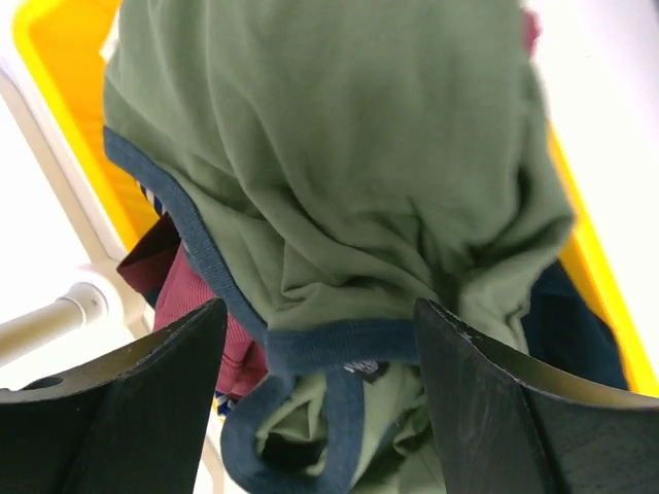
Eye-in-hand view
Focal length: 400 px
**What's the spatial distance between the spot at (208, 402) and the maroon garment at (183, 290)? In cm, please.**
The actual distance between the spot at (208, 402) and the maroon garment at (183, 290) is close to 9.3 cm.

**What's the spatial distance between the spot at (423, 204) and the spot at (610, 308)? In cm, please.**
The actual distance between the spot at (423, 204) and the spot at (610, 308) is close to 14.9 cm.

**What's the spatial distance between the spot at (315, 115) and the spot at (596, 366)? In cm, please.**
The actual distance between the spot at (315, 115) and the spot at (596, 366) is close to 20.6 cm.

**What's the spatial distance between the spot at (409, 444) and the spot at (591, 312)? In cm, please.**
The actual distance between the spot at (409, 444) and the spot at (591, 312) is close to 12.3 cm.

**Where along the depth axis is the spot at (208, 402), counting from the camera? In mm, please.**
The spot at (208, 402) sits 125 mm from the camera.

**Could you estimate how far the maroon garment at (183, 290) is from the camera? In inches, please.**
The maroon garment at (183, 290) appears at a camera distance of 8.1 in.

